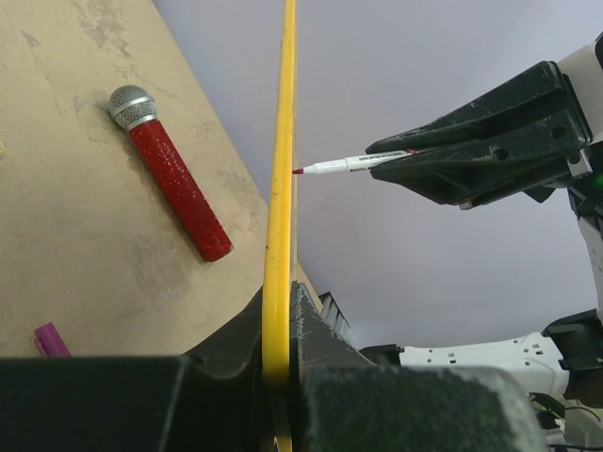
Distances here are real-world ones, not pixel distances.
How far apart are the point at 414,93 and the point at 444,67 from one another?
0.06 m

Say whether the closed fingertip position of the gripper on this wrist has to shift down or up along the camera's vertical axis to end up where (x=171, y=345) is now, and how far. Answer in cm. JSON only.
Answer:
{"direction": "down", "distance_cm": 9.2}

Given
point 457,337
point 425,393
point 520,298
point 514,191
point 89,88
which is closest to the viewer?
point 425,393

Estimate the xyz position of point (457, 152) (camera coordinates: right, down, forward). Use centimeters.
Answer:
(9.8, -5.0, 24.0)

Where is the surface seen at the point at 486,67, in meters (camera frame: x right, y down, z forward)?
(0.302, -0.273, 0.614)

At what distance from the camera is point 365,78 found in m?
0.67

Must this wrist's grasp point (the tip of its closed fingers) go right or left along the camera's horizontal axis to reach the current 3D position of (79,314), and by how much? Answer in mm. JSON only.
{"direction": "left", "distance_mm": 177}

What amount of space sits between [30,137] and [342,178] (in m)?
0.51

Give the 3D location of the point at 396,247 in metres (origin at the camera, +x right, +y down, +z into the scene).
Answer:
(0.181, 0.037, 0.751)

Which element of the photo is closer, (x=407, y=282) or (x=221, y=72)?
(x=221, y=72)

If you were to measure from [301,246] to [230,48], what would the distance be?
1.360 feet

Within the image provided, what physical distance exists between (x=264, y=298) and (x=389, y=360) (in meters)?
0.46

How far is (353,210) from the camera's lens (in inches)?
29.28

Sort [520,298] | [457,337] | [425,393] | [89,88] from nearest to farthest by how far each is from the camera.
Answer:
1. [425,393]
2. [89,88]
3. [520,298]
4. [457,337]

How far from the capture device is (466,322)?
77.3 centimetres

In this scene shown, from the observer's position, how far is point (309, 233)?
777 millimetres

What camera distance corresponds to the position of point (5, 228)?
0.27m

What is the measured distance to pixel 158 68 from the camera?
1.902 ft

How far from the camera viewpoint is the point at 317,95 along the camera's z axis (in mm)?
689

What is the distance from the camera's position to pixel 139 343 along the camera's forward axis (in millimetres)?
334

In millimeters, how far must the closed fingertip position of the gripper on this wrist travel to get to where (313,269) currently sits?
659

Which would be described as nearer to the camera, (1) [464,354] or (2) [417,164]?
(2) [417,164]

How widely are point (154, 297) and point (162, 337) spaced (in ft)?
0.14

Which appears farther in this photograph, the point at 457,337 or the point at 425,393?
the point at 457,337

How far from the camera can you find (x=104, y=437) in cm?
2.9

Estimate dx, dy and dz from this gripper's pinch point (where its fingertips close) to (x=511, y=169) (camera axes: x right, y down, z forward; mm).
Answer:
(147, -65, 101)

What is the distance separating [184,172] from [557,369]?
1.667 ft
